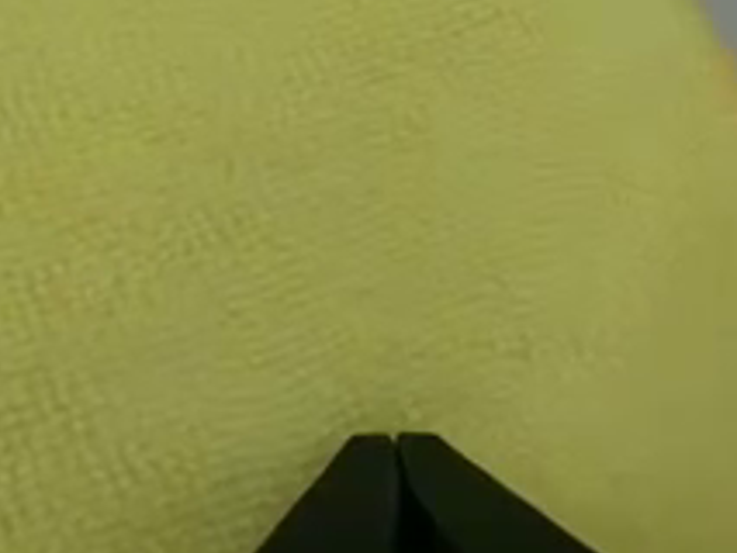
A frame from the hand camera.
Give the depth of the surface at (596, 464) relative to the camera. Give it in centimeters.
About 11.1 cm
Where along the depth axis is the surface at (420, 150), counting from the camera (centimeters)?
About 11.6 cm
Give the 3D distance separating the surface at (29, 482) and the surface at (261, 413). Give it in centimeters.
About 2.2 cm
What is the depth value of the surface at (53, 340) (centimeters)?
About 9.6 cm
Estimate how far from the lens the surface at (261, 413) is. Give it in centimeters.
About 10.2 cm
